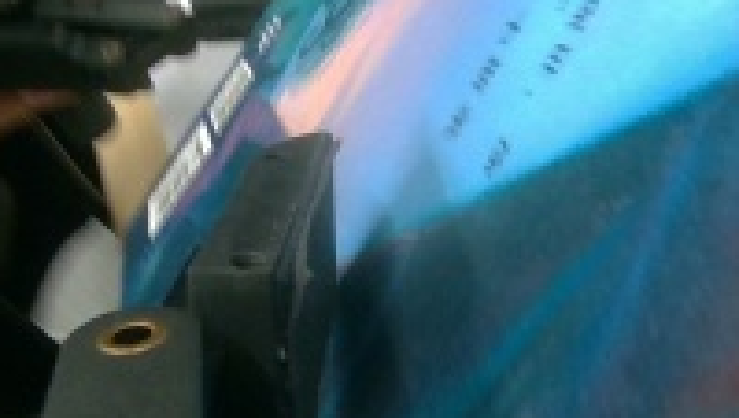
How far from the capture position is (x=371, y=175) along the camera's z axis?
144mm

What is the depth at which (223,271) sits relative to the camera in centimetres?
7.7

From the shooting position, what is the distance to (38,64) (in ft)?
0.83

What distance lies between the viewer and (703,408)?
6.9 centimetres

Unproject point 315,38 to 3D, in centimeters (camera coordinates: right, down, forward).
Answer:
(-1.4, -4.5, 21.2)

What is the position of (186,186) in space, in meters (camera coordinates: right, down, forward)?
(-0.055, -0.007, 0.251)

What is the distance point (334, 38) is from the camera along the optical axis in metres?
0.20

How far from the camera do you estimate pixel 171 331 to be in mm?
73

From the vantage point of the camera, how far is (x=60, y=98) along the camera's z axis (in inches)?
12.44

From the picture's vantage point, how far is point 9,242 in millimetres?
383

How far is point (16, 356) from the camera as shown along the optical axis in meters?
0.43

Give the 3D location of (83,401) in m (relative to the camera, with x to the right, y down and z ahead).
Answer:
(-0.022, 0.015, 0.065)
